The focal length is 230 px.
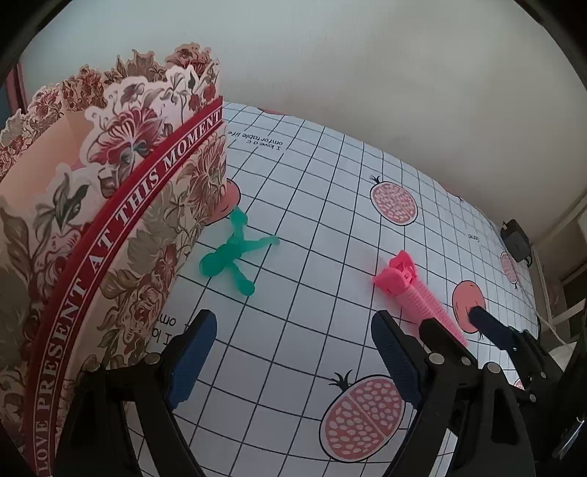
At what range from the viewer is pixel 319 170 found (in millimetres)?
224

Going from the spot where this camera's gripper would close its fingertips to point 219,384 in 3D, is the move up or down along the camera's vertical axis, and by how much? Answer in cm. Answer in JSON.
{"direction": "down", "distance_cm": 4.4}

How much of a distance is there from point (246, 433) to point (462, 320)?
21.4 centimetres

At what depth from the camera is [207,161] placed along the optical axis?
12.2 cm

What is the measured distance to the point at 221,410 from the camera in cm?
10.5

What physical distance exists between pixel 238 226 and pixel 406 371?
0.446 ft

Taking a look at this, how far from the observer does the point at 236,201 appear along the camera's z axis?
0.599 feet

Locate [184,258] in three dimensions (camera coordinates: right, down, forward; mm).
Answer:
(-75, 5, 144)

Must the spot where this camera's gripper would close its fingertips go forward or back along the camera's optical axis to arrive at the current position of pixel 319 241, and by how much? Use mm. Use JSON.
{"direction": "forward", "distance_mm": 48}

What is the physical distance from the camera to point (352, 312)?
155mm

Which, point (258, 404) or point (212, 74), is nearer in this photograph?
point (212, 74)

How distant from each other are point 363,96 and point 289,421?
1.278 ft

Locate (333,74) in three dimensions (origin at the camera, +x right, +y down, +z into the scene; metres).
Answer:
(0.061, -0.263, 0.252)

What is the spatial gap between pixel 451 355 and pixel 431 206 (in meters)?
0.23

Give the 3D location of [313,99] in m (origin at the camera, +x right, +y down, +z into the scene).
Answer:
(0.034, -0.240, 0.296)

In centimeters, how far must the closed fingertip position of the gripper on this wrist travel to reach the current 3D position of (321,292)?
3.5

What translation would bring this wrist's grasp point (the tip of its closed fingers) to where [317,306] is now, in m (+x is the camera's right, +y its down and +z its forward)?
(0.018, 0.002, 0.022)

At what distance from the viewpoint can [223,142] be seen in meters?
0.13

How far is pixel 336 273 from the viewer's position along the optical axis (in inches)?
6.62

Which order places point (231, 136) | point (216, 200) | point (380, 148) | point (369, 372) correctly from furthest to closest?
point (380, 148)
point (231, 136)
point (216, 200)
point (369, 372)

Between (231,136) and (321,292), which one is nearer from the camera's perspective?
(321,292)

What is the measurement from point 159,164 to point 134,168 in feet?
0.05

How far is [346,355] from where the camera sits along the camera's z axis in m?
0.14

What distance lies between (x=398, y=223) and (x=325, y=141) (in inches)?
5.41

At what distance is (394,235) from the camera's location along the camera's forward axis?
0.20 metres

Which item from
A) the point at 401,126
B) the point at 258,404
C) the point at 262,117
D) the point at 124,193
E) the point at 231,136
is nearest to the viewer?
the point at 124,193

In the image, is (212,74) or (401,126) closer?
(212,74)
